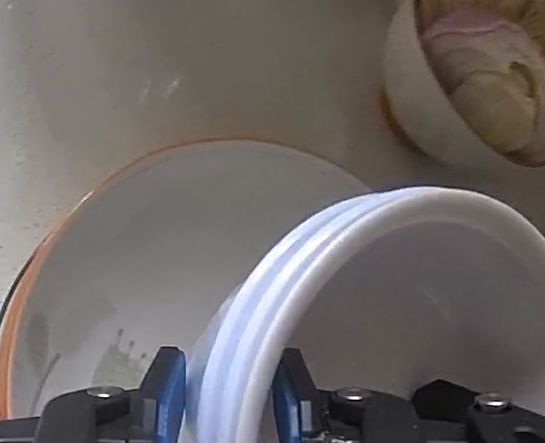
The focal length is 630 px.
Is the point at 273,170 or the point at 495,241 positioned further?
the point at 273,170

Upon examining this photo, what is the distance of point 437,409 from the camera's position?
186 millimetres

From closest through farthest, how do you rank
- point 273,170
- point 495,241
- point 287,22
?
point 495,241 → point 273,170 → point 287,22

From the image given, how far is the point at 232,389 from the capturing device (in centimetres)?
12.0

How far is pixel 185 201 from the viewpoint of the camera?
23.4 cm

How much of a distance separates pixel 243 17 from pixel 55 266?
184 millimetres

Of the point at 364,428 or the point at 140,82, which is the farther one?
the point at 140,82

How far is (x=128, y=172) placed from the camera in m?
0.214

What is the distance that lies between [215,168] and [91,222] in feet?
0.171

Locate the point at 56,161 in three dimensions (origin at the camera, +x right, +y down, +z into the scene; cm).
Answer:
(-8.7, -2.4, 24.7)

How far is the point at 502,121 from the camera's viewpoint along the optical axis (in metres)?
0.282

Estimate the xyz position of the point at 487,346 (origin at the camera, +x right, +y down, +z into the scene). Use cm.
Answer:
(6.8, 3.9, 19.0)

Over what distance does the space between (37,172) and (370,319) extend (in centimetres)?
14.1

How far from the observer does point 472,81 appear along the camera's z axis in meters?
0.279

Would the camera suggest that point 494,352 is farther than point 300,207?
No

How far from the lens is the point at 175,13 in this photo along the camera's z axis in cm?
30.1

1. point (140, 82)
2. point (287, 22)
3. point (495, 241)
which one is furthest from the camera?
point (287, 22)

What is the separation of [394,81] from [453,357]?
16.4 centimetres

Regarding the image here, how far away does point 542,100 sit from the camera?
0.900 feet

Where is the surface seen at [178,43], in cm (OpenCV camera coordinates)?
(-4.4, -8.5, 29.6)

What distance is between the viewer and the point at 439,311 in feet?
0.636

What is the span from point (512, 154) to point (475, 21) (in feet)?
0.220

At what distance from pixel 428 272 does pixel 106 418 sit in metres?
0.114
